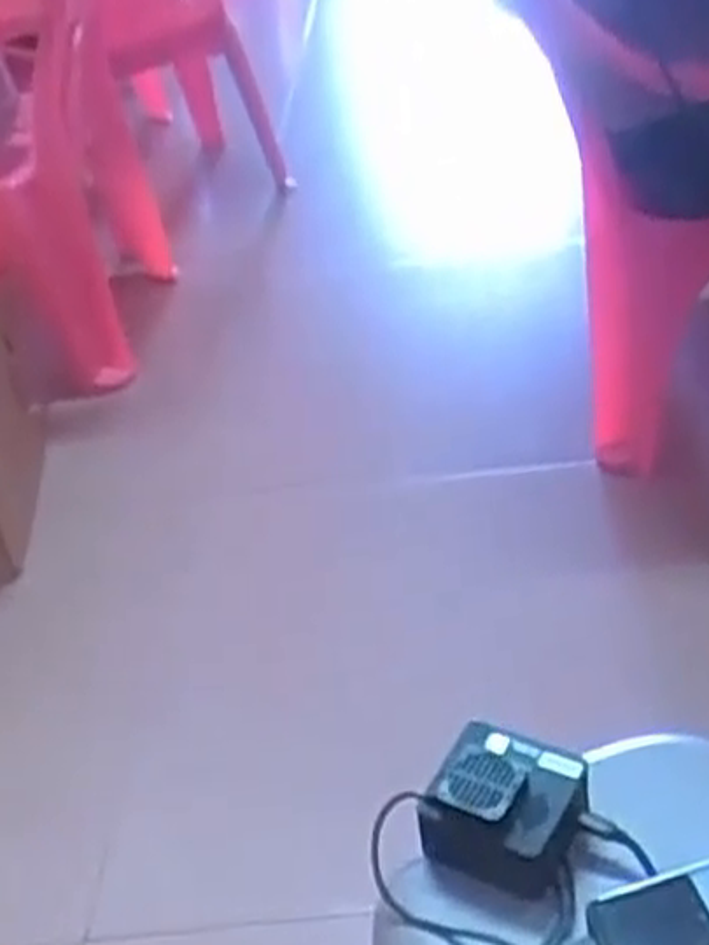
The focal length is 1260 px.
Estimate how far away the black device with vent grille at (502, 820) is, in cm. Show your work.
Edges: (431, 779), (576, 835)
True span ~ 8.7 cm
Span in the image = sqrt((576 - 431)**2 + (835 - 779)**2) = 155 px
Depth = focal length * true span / span in the image = 1260 * 8.7 / 155 = 70.7 cm
